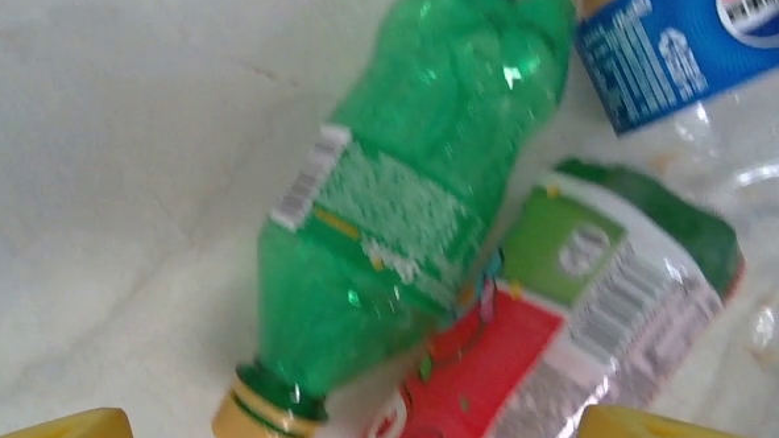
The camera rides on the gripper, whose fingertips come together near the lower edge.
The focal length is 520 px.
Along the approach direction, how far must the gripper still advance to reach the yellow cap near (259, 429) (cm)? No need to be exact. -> roughly 4 centimetres
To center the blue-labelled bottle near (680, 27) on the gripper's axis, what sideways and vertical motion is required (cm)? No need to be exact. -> 10 centimetres to the right / 6 centimetres up
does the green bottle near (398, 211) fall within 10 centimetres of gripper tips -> yep
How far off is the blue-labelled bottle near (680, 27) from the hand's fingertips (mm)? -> roughly 150 millimetres
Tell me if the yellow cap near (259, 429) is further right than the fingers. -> nope
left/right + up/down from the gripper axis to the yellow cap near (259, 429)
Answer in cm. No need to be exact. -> 3 centimetres to the left / 4 centimetres down
